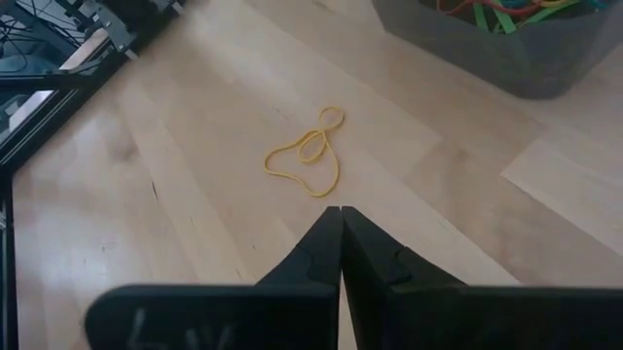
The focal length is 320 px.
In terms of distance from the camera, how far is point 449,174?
231mm

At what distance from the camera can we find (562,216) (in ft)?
0.630

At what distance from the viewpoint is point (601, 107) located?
0.207m

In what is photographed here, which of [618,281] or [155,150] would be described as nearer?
[618,281]

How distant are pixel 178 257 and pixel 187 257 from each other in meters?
0.012

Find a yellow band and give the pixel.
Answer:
(311, 154)

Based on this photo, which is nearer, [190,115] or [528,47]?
[528,47]

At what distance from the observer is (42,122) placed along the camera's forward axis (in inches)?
20.68

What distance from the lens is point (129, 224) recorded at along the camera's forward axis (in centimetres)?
35.7

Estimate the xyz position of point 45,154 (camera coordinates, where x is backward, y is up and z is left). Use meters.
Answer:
(-0.515, 0.032, 0.435)

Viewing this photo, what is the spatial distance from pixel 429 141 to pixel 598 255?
0.400ft

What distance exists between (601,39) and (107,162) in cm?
50.8

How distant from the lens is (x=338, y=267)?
2.58 inches

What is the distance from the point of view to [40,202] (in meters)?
0.459

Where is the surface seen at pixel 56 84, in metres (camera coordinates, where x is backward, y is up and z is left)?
(-0.500, 0.143, 0.404)

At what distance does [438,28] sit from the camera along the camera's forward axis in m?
0.234

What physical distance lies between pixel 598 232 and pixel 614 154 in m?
0.052

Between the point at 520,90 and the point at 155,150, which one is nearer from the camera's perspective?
the point at 520,90
